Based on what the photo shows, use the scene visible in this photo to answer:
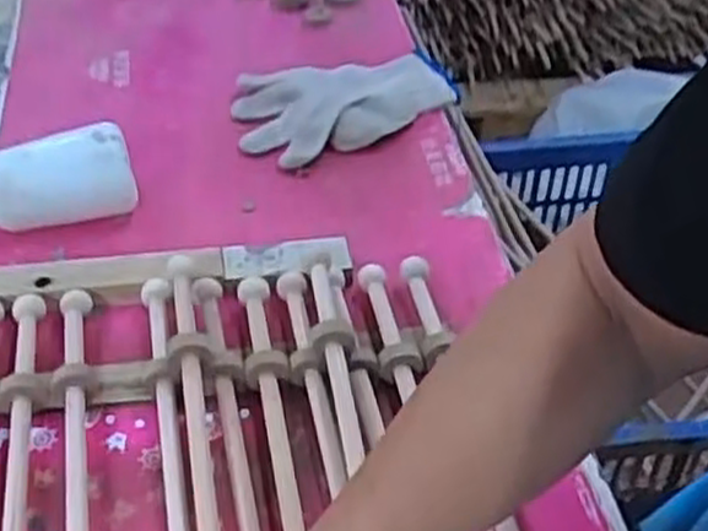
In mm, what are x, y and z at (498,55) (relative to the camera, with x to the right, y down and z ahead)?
(260, -378, 1672)

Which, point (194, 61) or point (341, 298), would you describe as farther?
point (194, 61)

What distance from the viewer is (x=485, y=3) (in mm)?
1603

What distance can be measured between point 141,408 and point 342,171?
0.809ft

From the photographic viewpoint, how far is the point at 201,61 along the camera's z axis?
2.554ft

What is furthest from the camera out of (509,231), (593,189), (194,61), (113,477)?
(593,189)

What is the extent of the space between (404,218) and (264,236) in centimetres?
9.8

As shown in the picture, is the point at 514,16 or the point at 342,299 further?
the point at 514,16

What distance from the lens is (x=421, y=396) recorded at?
41.1 centimetres

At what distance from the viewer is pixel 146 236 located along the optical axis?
630 mm

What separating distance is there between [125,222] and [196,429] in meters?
0.191

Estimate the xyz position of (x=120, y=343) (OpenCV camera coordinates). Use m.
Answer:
(-0.142, 0.048, 0.568)

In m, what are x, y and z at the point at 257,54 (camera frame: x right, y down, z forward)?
(-0.080, -0.175, 0.767)

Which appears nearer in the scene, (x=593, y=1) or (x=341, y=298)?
(x=341, y=298)

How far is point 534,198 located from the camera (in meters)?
1.166

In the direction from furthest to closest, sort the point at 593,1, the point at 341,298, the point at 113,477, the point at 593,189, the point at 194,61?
the point at 593,1
the point at 593,189
the point at 194,61
the point at 341,298
the point at 113,477

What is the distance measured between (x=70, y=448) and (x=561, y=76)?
4.417 ft

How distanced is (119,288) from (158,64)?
10.87 inches

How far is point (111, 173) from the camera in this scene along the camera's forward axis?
2.029 feet

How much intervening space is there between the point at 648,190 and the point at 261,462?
0.257 m

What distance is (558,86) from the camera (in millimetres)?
1652

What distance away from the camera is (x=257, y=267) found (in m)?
0.594

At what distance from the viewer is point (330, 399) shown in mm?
534
